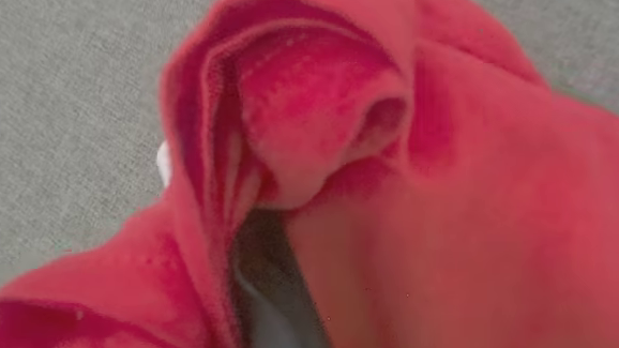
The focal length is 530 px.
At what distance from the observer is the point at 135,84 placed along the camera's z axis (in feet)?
0.558

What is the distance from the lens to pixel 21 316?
0.231ft

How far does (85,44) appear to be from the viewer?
17.2 cm

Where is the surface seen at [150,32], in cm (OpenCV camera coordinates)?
(-5.4, -4.8, 17.1)

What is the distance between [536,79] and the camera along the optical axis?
0.152 meters

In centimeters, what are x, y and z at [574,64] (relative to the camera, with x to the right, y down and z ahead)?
(7.4, -3.2, 16.1)

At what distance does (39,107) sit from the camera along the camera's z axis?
0.173 meters

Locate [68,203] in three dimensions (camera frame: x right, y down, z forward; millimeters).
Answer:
(-82, 11, 171)

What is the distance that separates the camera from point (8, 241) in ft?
0.571

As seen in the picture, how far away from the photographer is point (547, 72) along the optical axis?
0.162 meters

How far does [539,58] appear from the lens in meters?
0.162

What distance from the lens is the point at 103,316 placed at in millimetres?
70
